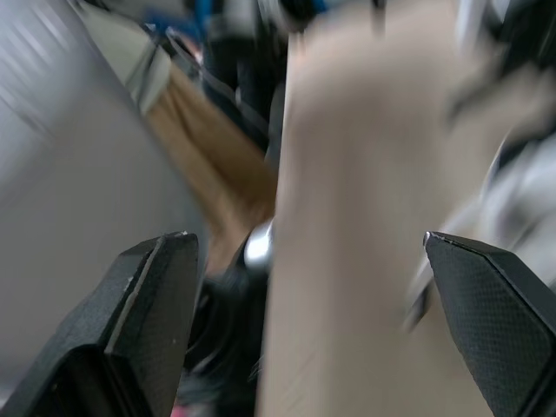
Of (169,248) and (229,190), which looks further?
(229,190)

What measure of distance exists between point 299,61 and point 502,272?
0.388 meters

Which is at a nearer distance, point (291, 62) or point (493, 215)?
point (493, 215)

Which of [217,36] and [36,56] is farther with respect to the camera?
[217,36]

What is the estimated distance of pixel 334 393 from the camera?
162 mm

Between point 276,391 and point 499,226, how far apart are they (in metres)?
0.144

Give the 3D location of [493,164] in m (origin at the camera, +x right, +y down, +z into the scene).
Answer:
(0.125, -0.027, 0.197)

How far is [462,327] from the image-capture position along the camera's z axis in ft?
0.271

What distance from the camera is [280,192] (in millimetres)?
276

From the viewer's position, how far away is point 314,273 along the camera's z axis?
21.1 cm

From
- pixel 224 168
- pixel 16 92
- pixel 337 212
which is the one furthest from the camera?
pixel 224 168

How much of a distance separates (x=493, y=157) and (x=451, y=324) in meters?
0.151

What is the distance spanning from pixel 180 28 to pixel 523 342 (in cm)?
30.9

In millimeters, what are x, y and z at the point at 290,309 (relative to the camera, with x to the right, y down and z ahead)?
(6, 60, 202)

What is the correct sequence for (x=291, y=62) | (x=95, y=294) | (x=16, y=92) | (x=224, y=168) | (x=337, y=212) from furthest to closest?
(x=224, y=168), (x=291, y=62), (x=337, y=212), (x=16, y=92), (x=95, y=294)

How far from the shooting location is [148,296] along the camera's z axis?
6.5 cm

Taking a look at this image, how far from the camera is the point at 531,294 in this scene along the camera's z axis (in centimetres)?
6.4

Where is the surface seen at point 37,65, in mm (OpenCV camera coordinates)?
(-125, -74, 172)

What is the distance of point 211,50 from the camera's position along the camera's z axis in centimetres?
29.1

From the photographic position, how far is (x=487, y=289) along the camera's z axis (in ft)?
0.236

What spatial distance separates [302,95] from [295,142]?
0.246ft

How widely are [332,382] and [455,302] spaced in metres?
0.102

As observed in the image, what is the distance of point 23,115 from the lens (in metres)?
0.164
